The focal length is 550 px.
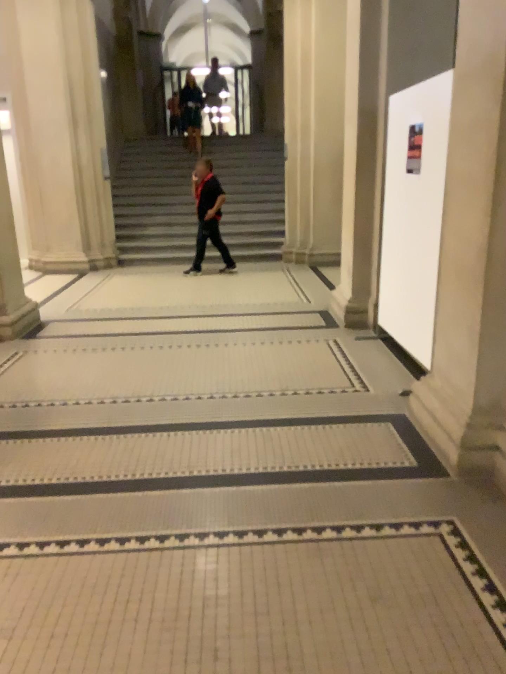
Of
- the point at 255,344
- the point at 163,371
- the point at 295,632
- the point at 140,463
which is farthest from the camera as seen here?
the point at 255,344

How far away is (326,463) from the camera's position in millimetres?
2789

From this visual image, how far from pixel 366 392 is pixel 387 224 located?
151 centimetres

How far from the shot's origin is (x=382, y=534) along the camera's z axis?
2.22 meters

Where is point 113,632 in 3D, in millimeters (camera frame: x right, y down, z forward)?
(-447, 977, 1779)

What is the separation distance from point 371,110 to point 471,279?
257cm

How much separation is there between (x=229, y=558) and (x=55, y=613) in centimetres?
63

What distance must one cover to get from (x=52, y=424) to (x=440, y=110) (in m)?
2.94

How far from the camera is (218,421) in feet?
10.8

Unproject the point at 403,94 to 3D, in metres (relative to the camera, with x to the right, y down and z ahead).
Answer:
(1.07, -1.66, 3.90)

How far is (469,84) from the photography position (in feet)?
7.99

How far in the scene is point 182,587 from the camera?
6.43 feet

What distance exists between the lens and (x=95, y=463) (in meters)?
2.83

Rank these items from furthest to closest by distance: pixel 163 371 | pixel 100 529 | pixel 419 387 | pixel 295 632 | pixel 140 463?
pixel 163 371
pixel 419 387
pixel 140 463
pixel 100 529
pixel 295 632

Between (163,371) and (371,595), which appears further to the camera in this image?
(163,371)

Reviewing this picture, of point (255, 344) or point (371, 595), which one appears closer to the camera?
point (371, 595)

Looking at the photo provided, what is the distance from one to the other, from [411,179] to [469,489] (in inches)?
85.0

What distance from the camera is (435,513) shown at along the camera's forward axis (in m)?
2.35

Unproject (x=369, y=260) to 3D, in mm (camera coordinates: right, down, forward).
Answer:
(1018, -600, 4793)

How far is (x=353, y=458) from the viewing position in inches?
111

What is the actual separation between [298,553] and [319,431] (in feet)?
3.50

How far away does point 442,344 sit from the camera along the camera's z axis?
287cm

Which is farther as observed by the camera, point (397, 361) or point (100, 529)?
point (397, 361)
